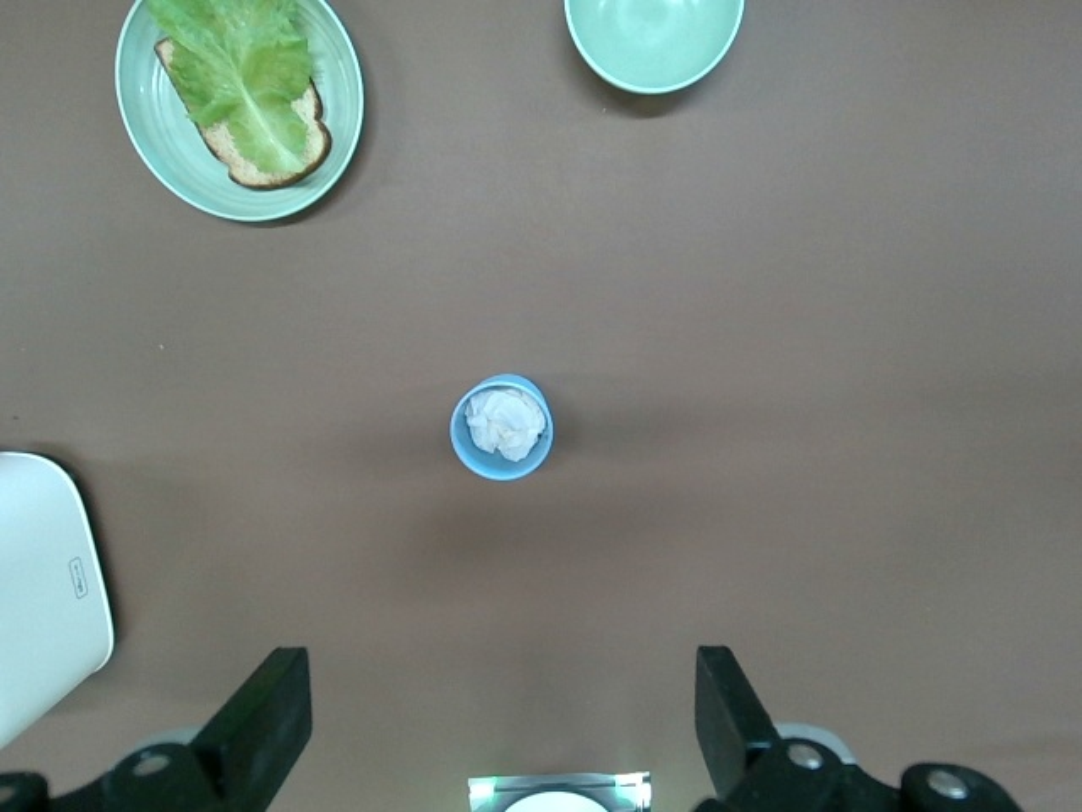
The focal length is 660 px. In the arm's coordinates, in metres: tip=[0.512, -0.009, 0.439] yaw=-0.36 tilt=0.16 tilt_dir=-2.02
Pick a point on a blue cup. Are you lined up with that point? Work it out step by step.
Blue cup: pixel (486, 464)
Going straight down, the gripper lands at: (541, 362)
Error right in the picture: about -0.047 m
Error up in the picture: about -0.072 m
Picture right, in the arm's axes = (cos(yaw), sin(yaw)) = (cos(-0.36), sin(-0.36)) = (0.936, -0.352)
Picture up, in the arm's axes = (-sin(yaw), cos(yaw)) = (0.352, 0.936)
Move = error right * picture right + error up * picture up = -0.047 * (0.936, -0.352) + (-0.072) * (0.352, 0.936) = (-0.069, -0.051) m
Target = tip + move = (0.512, -0.009) + (-0.069, -0.051) = (0.443, -0.060) m
Distance to move = sqrt((-0.069)^2 + (-0.051)^2) = 0.086 m
Lined up (within 0.02 m)? 0.086 >= 0.02, so no
